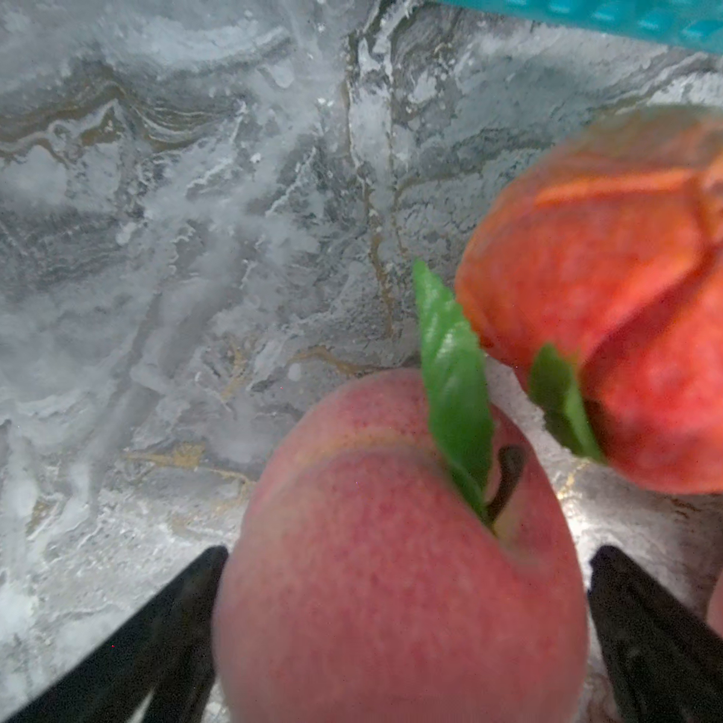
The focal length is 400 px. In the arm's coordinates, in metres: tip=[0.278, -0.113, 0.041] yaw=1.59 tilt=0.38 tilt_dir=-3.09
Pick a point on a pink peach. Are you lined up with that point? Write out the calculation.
Pink peach: pixel (383, 625)
Where the gripper would land: (414, 571)
Gap right in the image ≈ -0.004 m
Gap up in the image ≈ 0.013 m (as if seen from straight overhead; perspective puts the point's pixel below the landing spot)
Image right, in the arm's axes = (cos(yaw), sin(yaw)) = (cos(1.59), sin(1.59)) = (-0.019, 1.000)
Image up, in the arm's axes = (-sin(yaw), cos(yaw)) = (-1.000, -0.019)
Move = gap right · image right + gap up · image up = -0.004 · (-0.019, 1.000) + 0.013 · (-1.000, -0.019) = (-0.013, -0.004) m
Target = tip + move = (0.278, -0.113) + (-0.013, -0.004) = (0.265, -0.117) m
Length of the move = √((-0.013)² + (-0.004)²) = 0.014 m
Lined up (within 0.02 m)? 0.014 < 0.02, so yes
